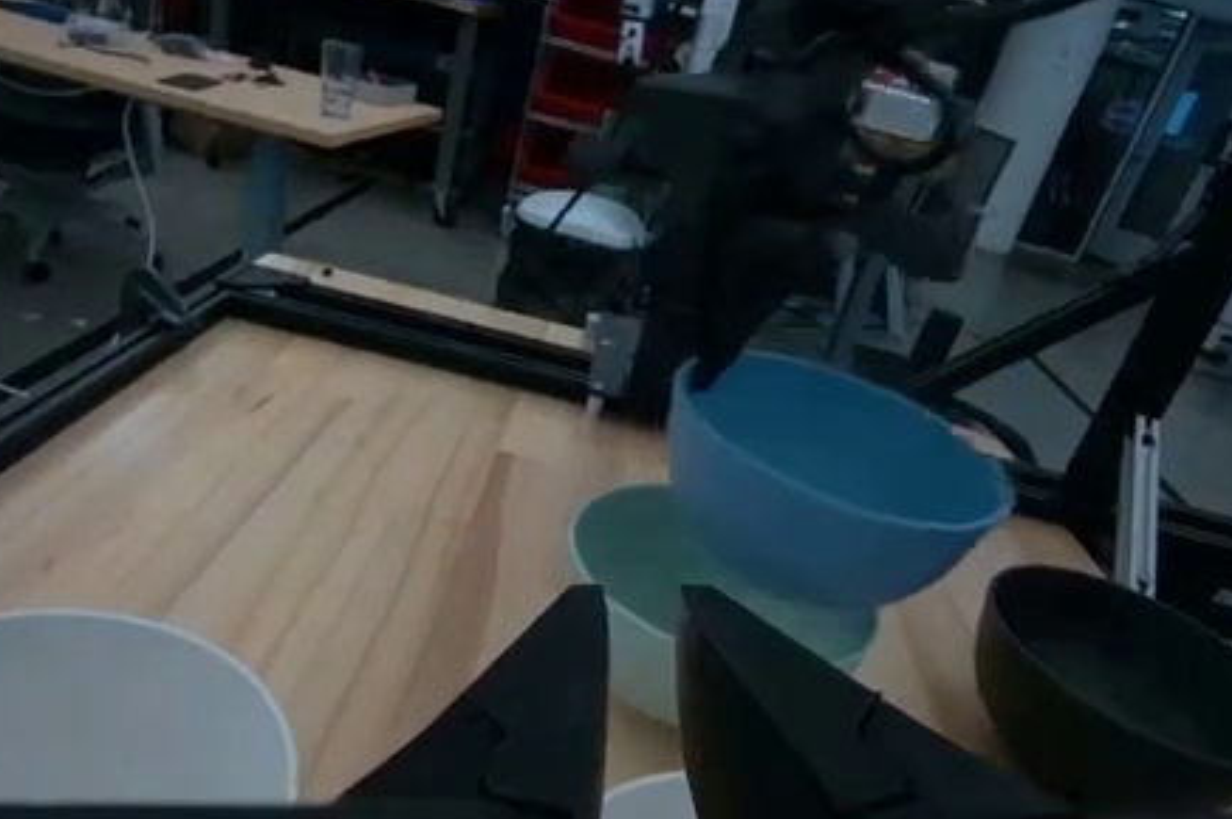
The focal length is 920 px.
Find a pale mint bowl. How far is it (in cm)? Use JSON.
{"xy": [640, 554], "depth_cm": 49.1}
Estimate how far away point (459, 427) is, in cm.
68.5
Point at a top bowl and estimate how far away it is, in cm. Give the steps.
Position in the image: (860, 537)
Opposite edges: (668, 429), (969, 544)
Span in pixels = sqrt((969 - 668)^2 + (544 - 429)^2) = 322 px
Physical span ≈ 12.7 cm
Distance = focal length * physical span / span in pixels = 920 * 12.7 / 322 = 36.3 cm
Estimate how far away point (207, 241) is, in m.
3.568
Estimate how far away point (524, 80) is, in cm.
466.8
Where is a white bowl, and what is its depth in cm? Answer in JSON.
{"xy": [55, 707], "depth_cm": 31.5}
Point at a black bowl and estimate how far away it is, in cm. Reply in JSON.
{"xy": [1142, 698], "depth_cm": 50.1}
